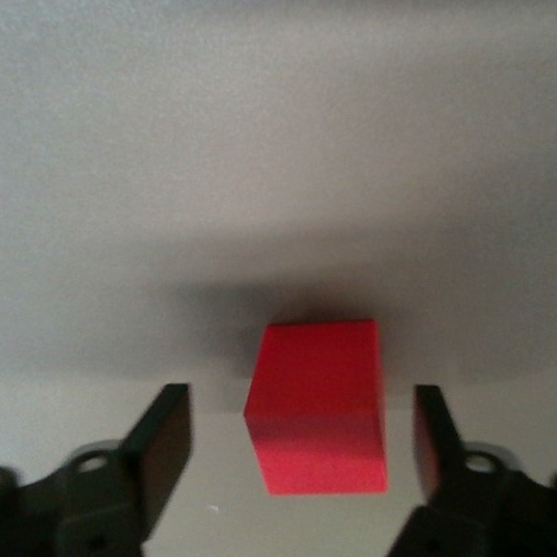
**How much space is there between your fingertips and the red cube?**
1.3in

